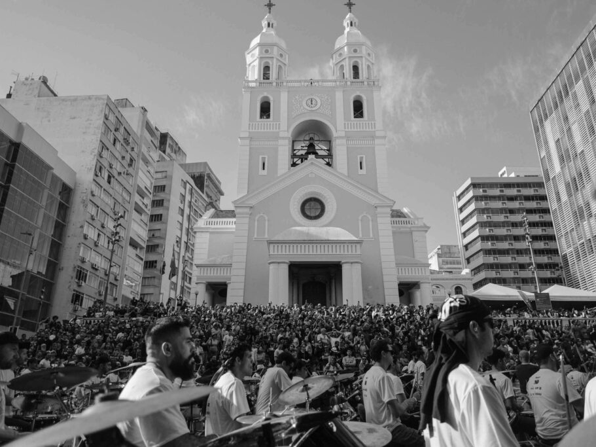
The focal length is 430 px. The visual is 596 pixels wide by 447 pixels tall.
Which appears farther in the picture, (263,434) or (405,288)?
(405,288)

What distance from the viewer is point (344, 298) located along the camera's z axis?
2392 cm

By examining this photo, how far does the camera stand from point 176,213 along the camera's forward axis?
60.2 m

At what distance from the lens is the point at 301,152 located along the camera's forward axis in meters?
36.4

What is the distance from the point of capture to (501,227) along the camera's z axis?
62.5 m

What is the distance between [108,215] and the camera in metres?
40.1

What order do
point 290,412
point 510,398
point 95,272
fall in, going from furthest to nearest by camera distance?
1. point 95,272
2. point 510,398
3. point 290,412

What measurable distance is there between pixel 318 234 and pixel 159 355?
74.7 feet

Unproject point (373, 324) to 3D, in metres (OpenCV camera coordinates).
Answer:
(2.88, 3.87, 16.47)

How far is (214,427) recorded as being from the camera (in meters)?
4.32

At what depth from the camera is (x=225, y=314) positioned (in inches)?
758

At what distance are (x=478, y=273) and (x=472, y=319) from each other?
213 ft

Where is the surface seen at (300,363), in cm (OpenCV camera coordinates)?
(4, 247, 757)

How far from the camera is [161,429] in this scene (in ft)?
8.36

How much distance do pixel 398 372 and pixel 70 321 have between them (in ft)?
56.6

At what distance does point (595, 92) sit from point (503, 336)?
98.8 feet

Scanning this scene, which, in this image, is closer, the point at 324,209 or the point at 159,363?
the point at 159,363

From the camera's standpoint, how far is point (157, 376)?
2.68 meters

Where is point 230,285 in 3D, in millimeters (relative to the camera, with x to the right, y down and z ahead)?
(-4211, 3876, 26678)

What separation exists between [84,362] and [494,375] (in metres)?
11.1

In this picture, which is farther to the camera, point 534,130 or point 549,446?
point 534,130

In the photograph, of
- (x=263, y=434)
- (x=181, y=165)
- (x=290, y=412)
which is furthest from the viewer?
(x=181, y=165)

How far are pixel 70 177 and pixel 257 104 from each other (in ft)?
56.2
